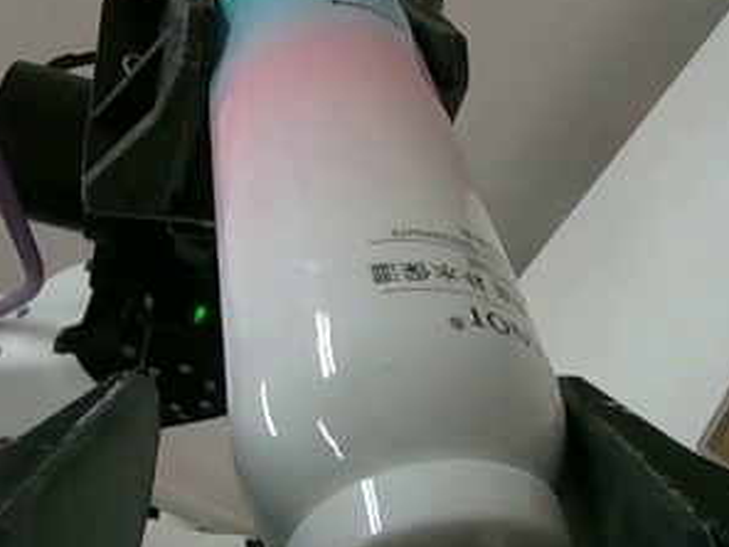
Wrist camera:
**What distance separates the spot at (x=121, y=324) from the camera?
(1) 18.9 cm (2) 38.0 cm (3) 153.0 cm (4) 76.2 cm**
(2)

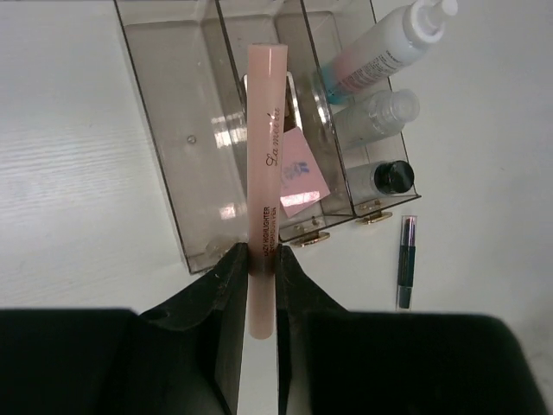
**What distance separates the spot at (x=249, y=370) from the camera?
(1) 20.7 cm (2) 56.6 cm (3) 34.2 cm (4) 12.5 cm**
(3)

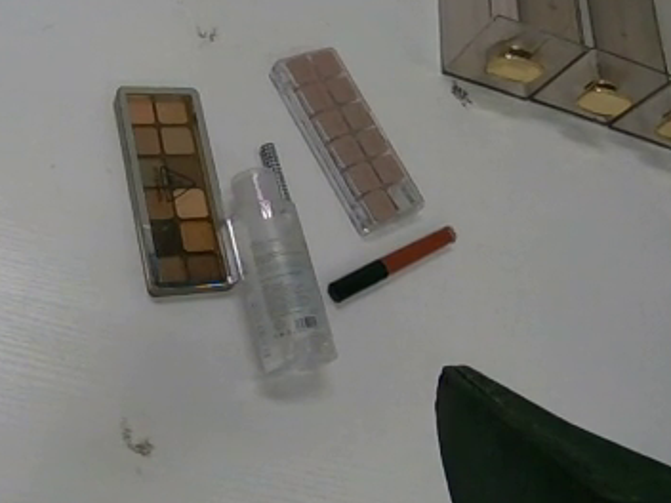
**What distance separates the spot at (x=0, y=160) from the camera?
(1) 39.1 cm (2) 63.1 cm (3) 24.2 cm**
(1)

